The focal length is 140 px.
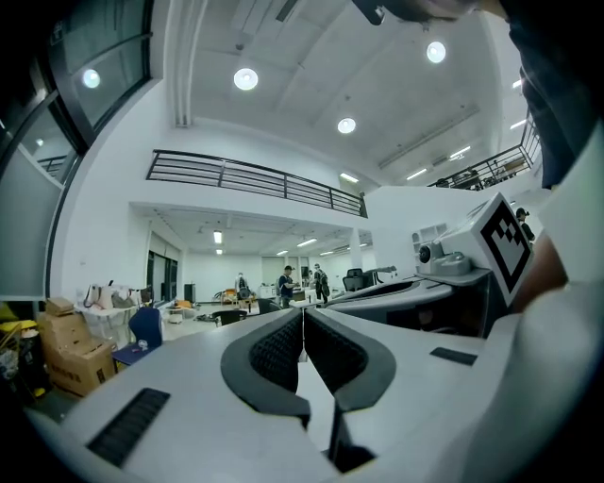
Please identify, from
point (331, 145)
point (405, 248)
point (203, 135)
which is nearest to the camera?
point (203, 135)

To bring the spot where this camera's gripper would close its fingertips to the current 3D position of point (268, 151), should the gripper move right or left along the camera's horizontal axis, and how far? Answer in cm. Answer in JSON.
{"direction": "left", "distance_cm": 101.1}

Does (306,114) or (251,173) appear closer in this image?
(251,173)

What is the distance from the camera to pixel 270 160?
3696 millimetres

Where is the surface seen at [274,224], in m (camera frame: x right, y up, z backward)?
(-0.876, 0.386, -4.286)

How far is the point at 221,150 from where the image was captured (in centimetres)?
296.3

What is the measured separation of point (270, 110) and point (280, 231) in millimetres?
4187

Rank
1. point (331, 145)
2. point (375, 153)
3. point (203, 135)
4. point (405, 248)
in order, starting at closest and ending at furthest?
point (203, 135), point (405, 248), point (331, 145), point (375, 153)

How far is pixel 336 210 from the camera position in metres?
4.233

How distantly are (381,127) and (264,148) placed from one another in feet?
15.628

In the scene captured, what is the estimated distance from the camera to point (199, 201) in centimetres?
237.1

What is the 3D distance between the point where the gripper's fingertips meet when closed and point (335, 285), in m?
7.251

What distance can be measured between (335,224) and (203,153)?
396.3 cm

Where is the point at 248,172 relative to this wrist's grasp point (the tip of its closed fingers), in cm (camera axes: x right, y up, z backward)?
(-132.7, 165.2, -306.4)

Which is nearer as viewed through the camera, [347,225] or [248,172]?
[248,172]

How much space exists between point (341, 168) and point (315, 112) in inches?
92.93

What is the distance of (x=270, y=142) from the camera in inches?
151.58

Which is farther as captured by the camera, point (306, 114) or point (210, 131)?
point (306, 114)

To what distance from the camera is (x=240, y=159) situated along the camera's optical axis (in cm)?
319.4

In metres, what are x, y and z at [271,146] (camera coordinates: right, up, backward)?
(-0.953, 2.760, -3.838)

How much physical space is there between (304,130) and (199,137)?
3416mm

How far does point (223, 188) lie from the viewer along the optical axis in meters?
2.668

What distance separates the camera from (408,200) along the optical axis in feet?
12.344

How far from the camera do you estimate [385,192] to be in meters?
4.465

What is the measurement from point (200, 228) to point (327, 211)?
11.755 feet

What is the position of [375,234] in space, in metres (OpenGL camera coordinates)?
(2.538, 0.110, -4.685)

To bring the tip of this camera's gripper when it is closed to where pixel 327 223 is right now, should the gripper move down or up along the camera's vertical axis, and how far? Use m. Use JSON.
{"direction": "up", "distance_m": 0.462}
